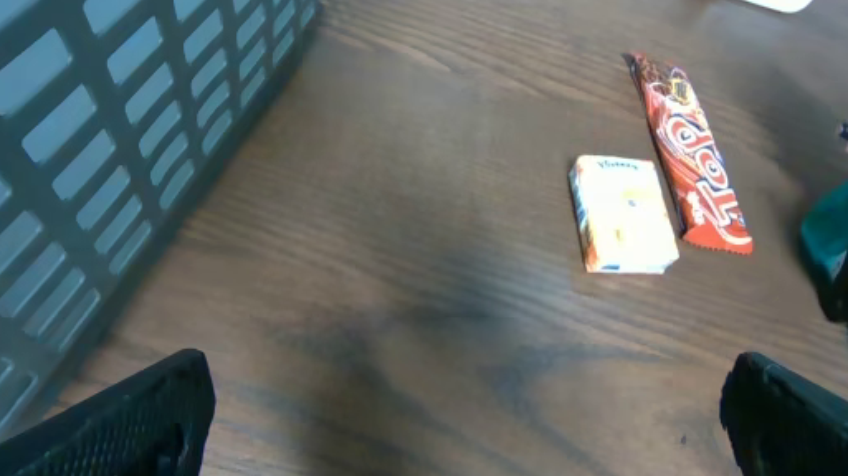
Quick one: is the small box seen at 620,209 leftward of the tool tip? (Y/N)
N
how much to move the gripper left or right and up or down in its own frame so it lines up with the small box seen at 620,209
right 3.8 in / down 3.3 in
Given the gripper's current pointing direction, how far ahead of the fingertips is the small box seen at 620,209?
8.9 in
